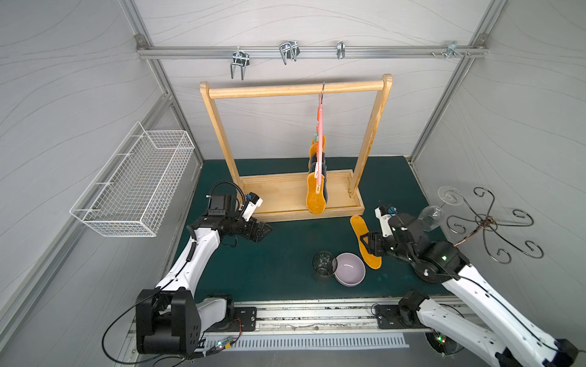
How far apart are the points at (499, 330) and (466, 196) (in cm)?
37.1
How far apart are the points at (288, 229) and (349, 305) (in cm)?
36.8
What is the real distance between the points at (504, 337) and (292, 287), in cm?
58.6
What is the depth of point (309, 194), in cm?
86.4
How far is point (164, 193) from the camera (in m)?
0.648
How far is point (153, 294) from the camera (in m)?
0.407
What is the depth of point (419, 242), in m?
0.535
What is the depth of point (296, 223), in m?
0.991
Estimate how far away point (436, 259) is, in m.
0.489
